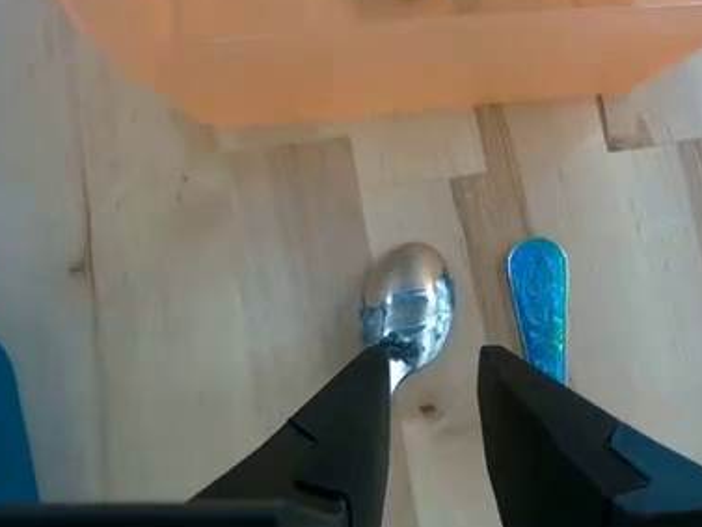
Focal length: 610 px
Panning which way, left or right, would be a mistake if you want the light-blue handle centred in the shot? left
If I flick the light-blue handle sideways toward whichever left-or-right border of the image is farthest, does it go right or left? left
